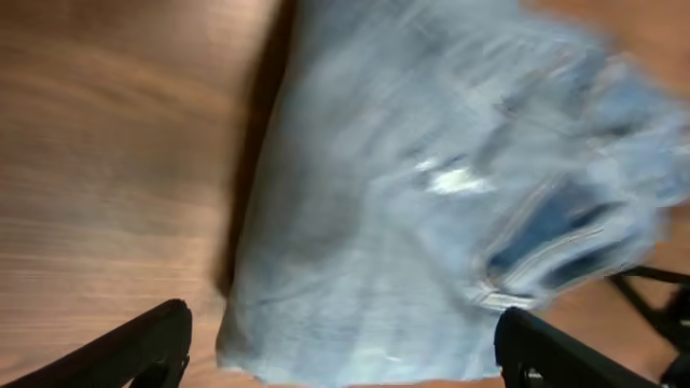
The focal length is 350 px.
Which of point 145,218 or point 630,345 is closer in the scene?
point 145,218

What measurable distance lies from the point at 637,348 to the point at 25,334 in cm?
69.4

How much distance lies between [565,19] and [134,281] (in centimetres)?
26.9

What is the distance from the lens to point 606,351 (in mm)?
472

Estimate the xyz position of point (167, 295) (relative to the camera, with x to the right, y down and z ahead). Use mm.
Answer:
(-97, 54, 188)

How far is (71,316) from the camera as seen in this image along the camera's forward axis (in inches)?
6.86

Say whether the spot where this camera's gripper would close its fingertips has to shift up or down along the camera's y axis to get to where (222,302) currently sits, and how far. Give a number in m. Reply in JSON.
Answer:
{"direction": "down", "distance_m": 0.029}

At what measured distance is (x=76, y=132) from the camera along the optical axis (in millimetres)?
137

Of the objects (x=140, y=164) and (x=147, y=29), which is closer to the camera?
(x=147, y=29)

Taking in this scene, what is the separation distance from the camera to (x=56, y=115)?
0.434 feet

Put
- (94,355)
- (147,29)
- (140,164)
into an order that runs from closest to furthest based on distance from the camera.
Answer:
(94,355) < (147,29) < (140,164)

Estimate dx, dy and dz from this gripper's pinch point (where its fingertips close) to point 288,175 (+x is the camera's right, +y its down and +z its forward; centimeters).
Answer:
(-2.6, -4.3, 6.3)

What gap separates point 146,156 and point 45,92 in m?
0.039

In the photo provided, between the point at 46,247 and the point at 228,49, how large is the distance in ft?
0.391

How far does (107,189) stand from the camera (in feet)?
0.495

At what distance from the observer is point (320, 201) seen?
0.166 meters

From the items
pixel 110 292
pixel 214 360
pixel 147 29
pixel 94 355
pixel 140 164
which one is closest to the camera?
pixel 94 355

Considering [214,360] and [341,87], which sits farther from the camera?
[214,360]

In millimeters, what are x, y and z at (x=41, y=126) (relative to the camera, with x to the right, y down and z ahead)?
(-117, -26, 132)

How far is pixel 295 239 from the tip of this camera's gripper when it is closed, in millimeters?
77

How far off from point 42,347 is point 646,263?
0.524 meters

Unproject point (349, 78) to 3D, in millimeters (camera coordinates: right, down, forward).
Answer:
(1, -51, 152)

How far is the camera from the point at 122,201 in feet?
0.511

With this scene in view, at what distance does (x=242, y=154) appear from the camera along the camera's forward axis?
0.540ft

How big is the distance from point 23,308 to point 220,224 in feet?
0.319

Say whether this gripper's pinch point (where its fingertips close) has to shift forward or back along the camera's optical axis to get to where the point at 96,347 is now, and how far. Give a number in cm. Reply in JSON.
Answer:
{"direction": "back", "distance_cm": 3.1}

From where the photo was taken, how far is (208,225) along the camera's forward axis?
0.580 ft
